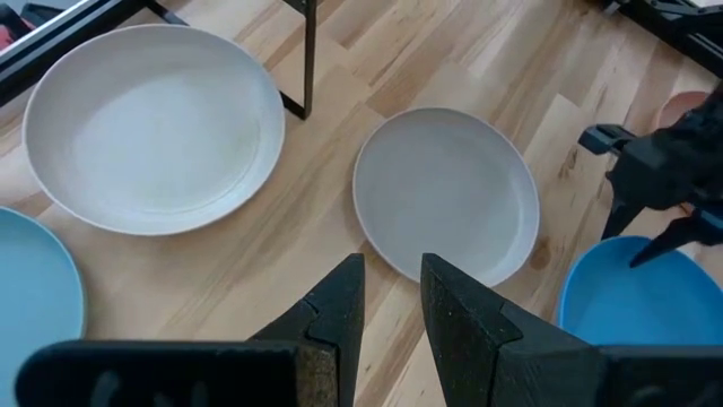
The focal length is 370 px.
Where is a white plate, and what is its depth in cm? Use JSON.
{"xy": [447, 204], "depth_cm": 36.5}
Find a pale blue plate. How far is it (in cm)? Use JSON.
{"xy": [41, 286], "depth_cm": 26.8}
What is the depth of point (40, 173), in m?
0.28
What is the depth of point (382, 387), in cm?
29.9
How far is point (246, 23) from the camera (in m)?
0.39
